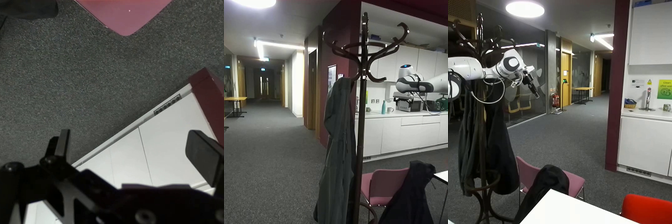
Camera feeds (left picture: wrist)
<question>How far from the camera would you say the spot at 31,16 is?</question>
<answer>55 cm, roughly.</answer>
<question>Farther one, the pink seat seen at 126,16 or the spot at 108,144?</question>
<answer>The spot at 108,144 lies farther out.</answer>
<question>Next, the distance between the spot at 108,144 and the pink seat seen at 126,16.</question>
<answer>My estimate is 180 cm.</answer>
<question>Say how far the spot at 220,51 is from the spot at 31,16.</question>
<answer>The distance is about 161 cm.</answer>
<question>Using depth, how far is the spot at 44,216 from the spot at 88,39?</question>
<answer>roughly 267 cm</answer>
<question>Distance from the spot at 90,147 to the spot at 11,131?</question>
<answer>Straight line: 98 cm.</answer>
